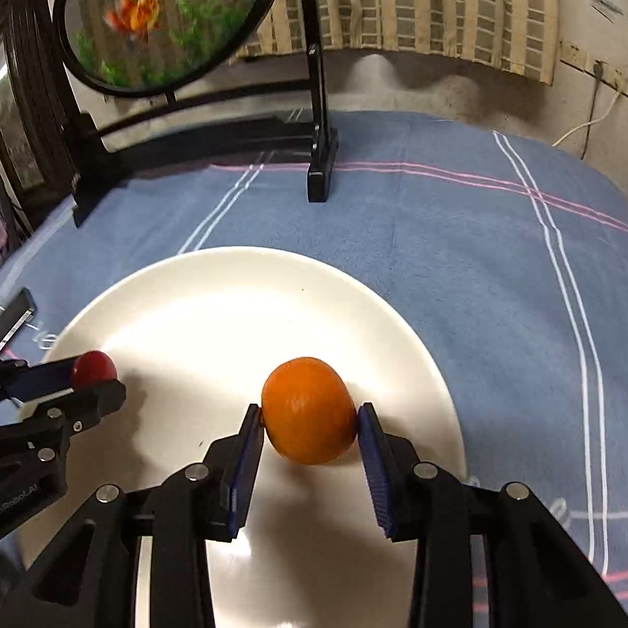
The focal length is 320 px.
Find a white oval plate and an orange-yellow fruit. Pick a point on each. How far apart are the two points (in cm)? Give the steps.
White oval plate: at (312, 583), depth ≈ 10.6 cm
Orange-yellow fruit: at (309, 415), depth ≈ 10.6 cm
Offset across the image ≈ 8.2 cm
Depth offset = 10.6 - 10.6 = 0.0 cm
Straight-line distance = sqrt(offset across the image^2 + depth offset^2) = sqrt(8.2^2 + 0.0^2) = 8.2 cm
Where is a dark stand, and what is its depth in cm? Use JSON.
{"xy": [100, 169], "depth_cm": 33.3}
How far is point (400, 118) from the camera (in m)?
0.364
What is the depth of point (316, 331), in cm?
17.0
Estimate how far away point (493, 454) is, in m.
0.129
